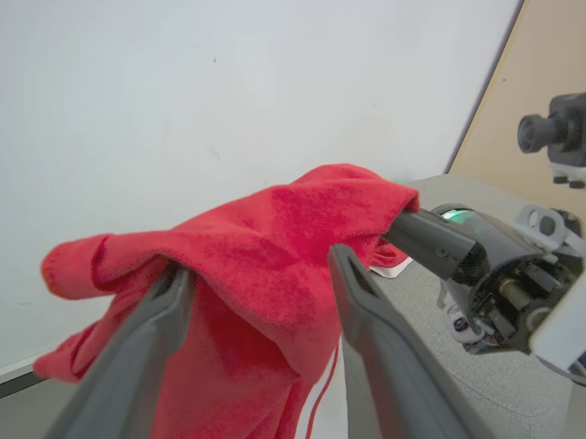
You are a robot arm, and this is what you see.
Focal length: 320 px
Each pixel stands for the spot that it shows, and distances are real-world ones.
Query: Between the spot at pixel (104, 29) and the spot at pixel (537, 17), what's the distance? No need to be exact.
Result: 144 centimeters
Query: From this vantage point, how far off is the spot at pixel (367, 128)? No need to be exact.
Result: 101 centimeters
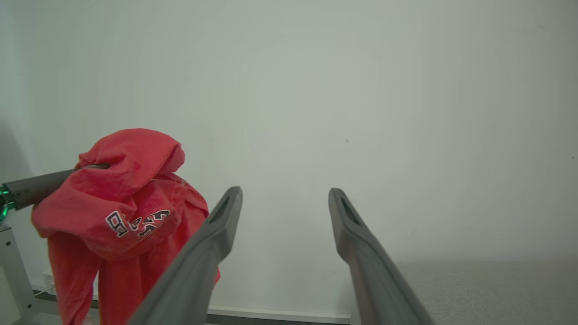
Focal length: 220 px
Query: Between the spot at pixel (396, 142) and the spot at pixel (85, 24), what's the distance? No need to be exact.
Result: 89 centimeters
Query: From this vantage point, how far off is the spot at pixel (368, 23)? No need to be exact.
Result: 48 centimeters
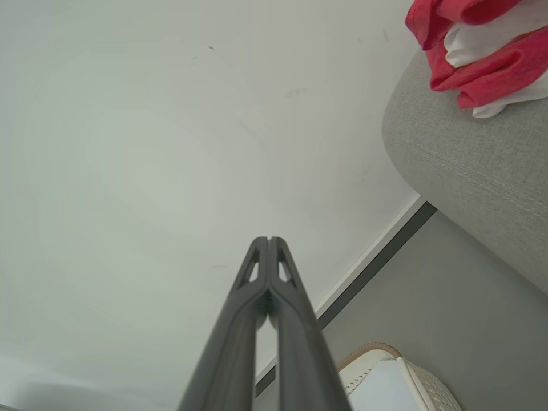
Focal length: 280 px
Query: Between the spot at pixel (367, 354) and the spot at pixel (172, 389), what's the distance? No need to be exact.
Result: 73 centimeters
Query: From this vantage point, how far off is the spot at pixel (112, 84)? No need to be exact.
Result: 49 centimeters
